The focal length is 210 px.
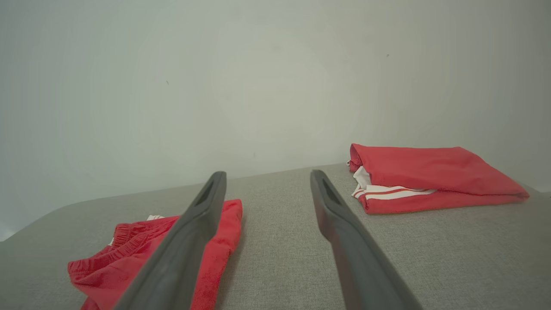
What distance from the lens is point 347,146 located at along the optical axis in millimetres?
617

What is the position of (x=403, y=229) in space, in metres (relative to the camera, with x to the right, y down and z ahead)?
(0.156, 0.071, 0.255)

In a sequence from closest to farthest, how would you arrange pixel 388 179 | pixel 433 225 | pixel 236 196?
pixel 433 225 → pixel 388 179 → pixel 236 196

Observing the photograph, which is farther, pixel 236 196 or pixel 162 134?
pixel 162 134

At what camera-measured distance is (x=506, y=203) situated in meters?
0.265

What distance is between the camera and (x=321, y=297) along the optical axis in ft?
0.654

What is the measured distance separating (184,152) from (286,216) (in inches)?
18.41

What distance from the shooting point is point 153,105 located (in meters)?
0.606

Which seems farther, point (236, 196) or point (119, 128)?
point (119, 128)

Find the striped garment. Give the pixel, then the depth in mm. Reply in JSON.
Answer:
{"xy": [425, 178], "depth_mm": 299}

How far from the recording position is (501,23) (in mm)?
472

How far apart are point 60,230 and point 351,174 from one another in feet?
1.825

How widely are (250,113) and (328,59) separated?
0.247 m

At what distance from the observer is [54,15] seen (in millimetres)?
528

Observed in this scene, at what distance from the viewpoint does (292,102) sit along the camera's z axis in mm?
581

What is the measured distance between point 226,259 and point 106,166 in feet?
2.266

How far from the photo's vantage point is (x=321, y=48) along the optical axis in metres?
0.529

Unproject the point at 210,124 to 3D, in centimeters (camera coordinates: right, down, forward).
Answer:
(-18.8, -13.7, 61.6)
